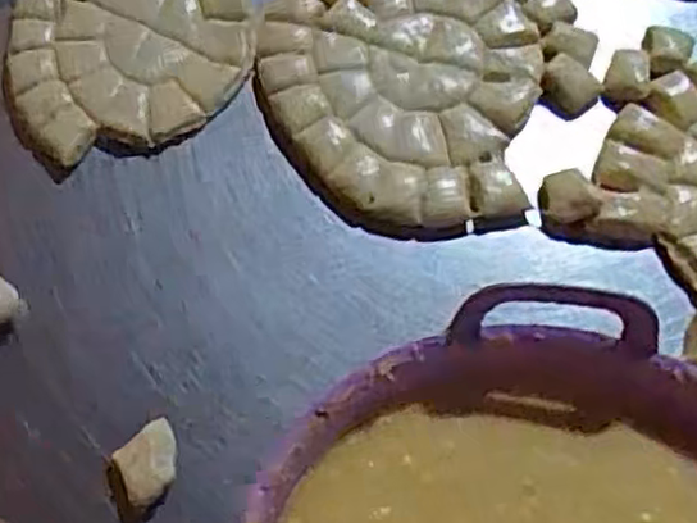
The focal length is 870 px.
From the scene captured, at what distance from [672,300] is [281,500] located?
11.75 inches

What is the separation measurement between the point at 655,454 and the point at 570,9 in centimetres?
34.9

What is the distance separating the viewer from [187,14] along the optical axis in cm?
63.8

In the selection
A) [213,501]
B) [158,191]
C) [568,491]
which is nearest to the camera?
[568,491]

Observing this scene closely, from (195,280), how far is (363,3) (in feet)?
0.799

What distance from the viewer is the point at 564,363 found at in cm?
46.6

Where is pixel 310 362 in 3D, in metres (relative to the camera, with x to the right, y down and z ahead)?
(-0.026, 0.065, 0.572)

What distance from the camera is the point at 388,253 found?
594mm

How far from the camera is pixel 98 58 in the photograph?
62.1 cm

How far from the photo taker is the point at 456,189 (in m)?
0.602

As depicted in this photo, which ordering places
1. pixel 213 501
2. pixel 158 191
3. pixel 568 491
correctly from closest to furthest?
pixel 568 491 → pixel 213 501 → pixel 158 191

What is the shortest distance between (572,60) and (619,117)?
53 millimetres

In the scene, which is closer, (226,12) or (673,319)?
(673,319)

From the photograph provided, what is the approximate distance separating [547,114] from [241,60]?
0.714ft

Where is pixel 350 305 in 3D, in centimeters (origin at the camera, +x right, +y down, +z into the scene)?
(-0.1, 2.9, 58.4)

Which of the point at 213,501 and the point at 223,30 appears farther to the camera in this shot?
the point at 223,30

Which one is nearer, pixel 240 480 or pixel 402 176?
pixel 240 480

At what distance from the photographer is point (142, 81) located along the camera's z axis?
0.618 m

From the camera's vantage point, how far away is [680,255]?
0.594m

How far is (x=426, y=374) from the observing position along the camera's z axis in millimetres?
458

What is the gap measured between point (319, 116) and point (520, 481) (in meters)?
0.287

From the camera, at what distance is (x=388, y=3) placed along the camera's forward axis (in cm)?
65.6

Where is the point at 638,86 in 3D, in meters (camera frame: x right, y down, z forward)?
(0.199, -0.123, 0.646)
